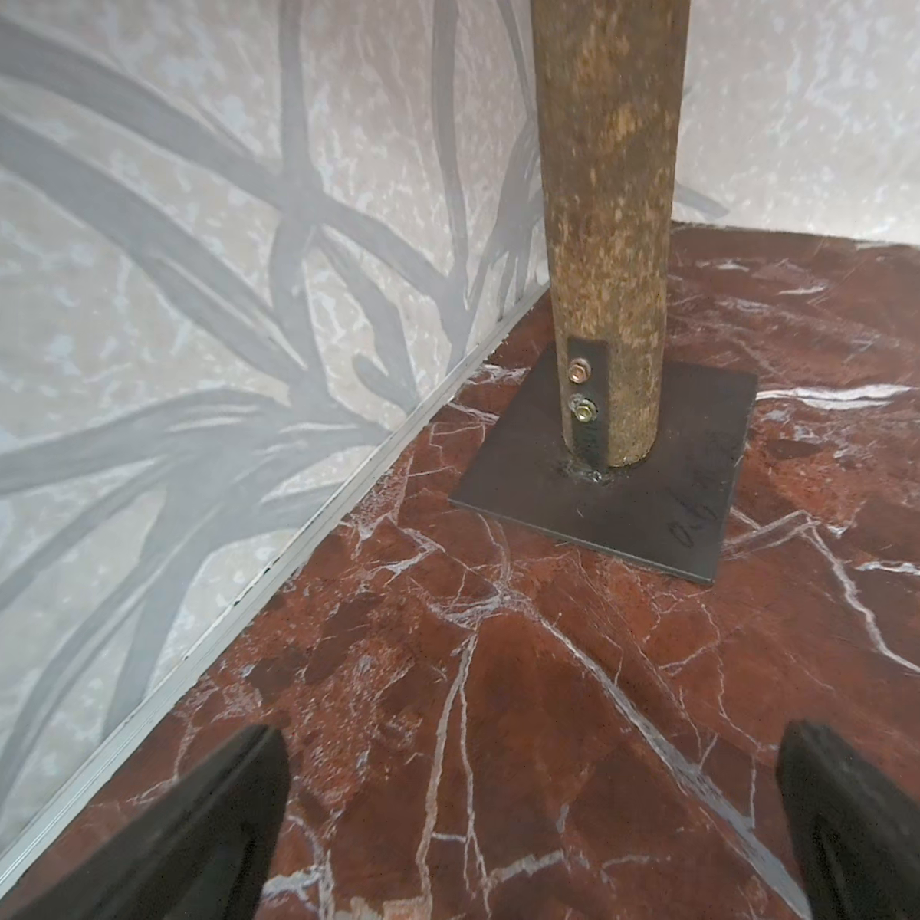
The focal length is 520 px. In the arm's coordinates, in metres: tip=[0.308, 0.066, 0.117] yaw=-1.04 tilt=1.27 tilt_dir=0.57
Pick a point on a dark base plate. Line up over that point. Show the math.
Dark base plate: pixel (633, 494)
Where the gripper would land: (573, 871)
Offset right in the image ~ 0.041 m
Offset up in the image ~ 0.147 m
Image right, in the arm's axes = (cos(yaw), sin(yaw)) = (cos(-1.04), sin(-1.04)) = (0.506, -0.862)
Image up, in the arm's axes = (-sin(yaw), cos(yaw)) = (0.862, 0.506)
Move = offset right * image right + offset up * image up = 0.041 * (0.506, -0.862) + 0.147 * (0.862, 0.506) = (0.147, 0.039) m
New position = tip + move = (0.308, 0.066) + (0.147, 0.039) = (0.455, 0.105) m
Length of the move = sqrt(0.147**2 + 0.039**2) = 0.152 m
Lined up before the move (within 0.02 m)? 0.152 >= 0.02, so no
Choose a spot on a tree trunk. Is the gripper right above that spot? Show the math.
Tree trunk: pixel (608, 241)
Where the gripper would land: (573, 871)
Offset right in the image ~ 0.031 m
Offset up in the image ~ 0.160 m
Image right, in the arm's axes = (cos(yaw), sin(yaw)) = (cos(-1.04), sin(-1.04)) = (0.506, -0.862)
Image up, in the arm's axes = (-sin(yaw), cos(yaw)) = (0.862, 0.506)
Move = offset right * image right + offset up * image up = 0.031 * (0.506, -0.862) + 0.160 * (0.862, 0.506) = (0.154, 0.054) m
New position = tip + move = (0.308, 0.066) + (0.154, 0.054) = (0.462, 0.120) m
Length of the move = sqrt(0.154**2 + 0.054**2) = 0.163 m
Lined up (within 0.02 m)? 0.163 >= 0.02, so no
